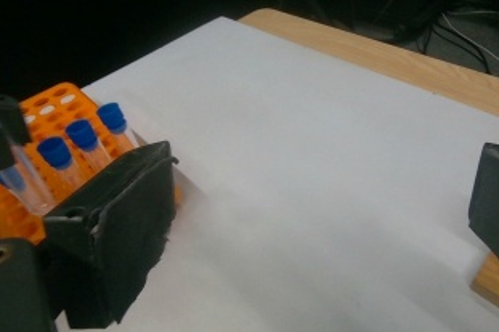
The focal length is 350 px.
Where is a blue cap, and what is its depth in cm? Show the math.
Location: (52, 148)
Edge pixels: (44, 139), (68, 163)
Size in pixels = sqrt((68 - 44)^2 + (163 - 139)^2) = 34 px
True size ≈ 2.1 cm
Distance from the camera = focal length * true size / size in pixels = 350 * 2.1 / 34 = 21.6 cm
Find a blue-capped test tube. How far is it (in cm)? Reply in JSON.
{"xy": [81, 130], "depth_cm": 23.3}
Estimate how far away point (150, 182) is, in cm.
7.8
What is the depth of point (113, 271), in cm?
6.4
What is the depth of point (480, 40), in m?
1.629
